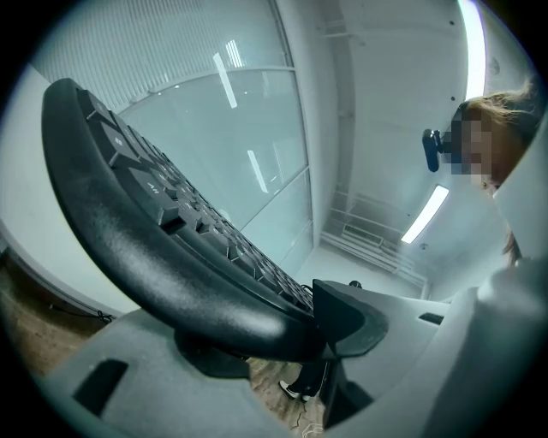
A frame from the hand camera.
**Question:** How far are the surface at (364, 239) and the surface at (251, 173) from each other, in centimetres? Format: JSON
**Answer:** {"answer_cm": 233.8}

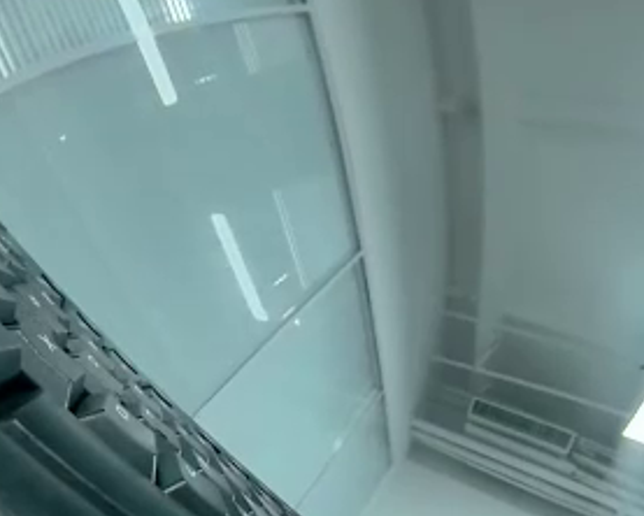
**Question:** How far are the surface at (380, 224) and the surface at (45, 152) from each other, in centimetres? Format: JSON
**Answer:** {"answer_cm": 90.3}

